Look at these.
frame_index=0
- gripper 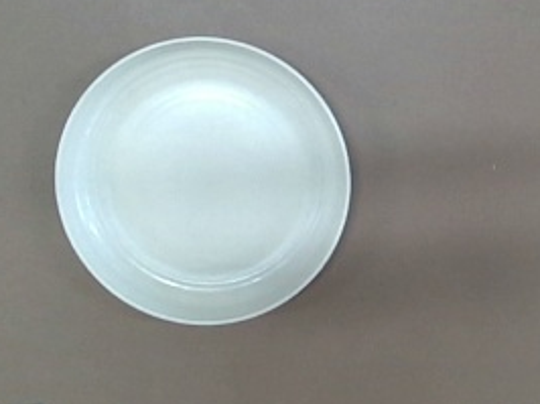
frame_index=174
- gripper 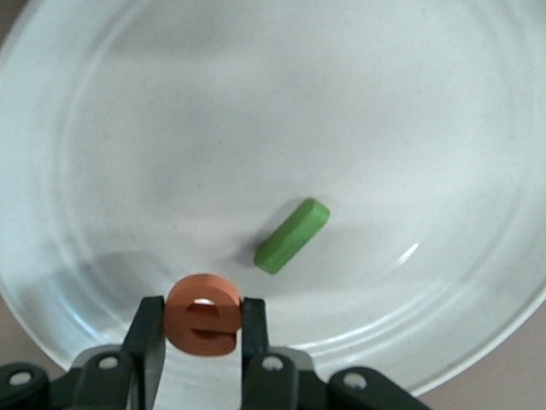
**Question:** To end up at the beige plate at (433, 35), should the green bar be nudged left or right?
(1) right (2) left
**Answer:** 1

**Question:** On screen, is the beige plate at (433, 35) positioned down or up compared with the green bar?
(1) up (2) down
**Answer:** 1

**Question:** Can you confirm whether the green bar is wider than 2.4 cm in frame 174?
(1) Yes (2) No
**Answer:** 2

